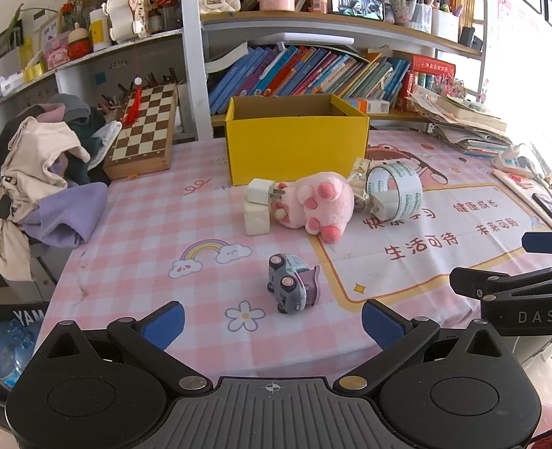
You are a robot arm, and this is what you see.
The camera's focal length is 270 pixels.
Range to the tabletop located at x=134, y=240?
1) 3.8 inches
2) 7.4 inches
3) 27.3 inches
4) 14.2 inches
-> 4
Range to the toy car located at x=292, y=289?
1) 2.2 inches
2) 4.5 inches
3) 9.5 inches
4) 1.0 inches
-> 3
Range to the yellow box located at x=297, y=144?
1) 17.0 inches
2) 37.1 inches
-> 1
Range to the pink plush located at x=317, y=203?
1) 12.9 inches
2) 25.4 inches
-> 1
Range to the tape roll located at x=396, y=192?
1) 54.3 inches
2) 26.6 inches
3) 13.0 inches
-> 3
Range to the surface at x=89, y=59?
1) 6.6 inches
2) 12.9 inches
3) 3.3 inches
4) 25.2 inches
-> 4
